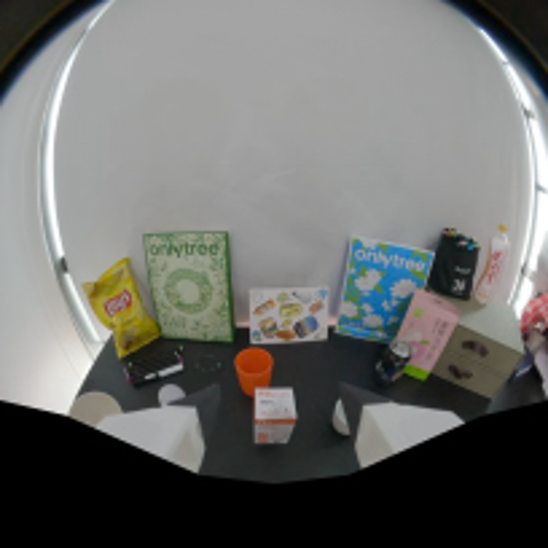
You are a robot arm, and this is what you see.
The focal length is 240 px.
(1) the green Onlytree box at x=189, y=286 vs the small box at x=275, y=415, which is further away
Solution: the green Onlytree box
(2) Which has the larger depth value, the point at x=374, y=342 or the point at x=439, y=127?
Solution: the point at x=374, y=342
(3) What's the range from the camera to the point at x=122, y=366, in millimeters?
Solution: 481 mm
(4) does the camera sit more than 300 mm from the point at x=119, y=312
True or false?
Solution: true
